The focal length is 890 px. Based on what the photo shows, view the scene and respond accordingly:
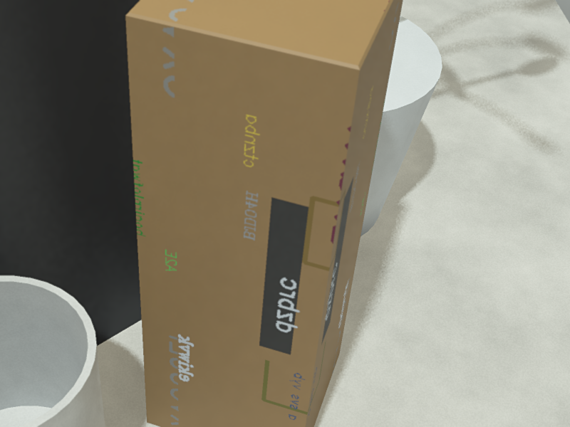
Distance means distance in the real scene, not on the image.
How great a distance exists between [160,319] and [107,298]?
0.08 metres

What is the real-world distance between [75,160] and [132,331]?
11.9 cm

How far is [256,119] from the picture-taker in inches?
10.76

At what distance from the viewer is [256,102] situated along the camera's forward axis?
0.883ft

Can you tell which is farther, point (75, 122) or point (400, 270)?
point (400, 270)

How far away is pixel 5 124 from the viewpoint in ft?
1.05

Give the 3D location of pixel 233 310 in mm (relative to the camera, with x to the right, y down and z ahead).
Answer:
(-19, 37, 334)

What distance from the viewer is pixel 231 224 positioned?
306 millimetres

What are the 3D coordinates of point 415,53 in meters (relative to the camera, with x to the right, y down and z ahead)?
(0.068, -0.083, 0.462)

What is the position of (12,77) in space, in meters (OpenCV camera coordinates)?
(-0.096, -0.048, 0.312)

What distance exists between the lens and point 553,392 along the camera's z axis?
1.421 ft

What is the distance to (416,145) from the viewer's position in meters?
0.57

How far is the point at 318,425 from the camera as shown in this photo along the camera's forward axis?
409 mm

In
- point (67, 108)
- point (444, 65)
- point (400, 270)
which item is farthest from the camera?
point (444, 65)

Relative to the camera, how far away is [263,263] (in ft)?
1.03

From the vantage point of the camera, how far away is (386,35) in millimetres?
290

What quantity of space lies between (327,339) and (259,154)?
11.0cm

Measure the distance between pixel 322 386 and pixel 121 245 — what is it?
0.364ft

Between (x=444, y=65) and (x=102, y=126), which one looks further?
(x=444, y=65)

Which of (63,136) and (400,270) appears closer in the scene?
(63,136)

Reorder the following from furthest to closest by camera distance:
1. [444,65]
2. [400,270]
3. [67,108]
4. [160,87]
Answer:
[444,65], [400,270], [67,108], [160,87]

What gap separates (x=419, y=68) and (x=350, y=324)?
136 mm

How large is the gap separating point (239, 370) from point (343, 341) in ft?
0.34
